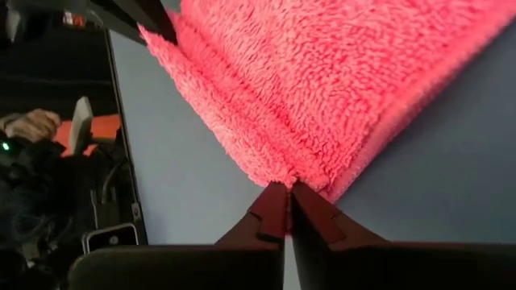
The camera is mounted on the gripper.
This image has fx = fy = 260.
> Find: distance between gripper tips and the towel at <307, 76>. [cm] Round it.
5
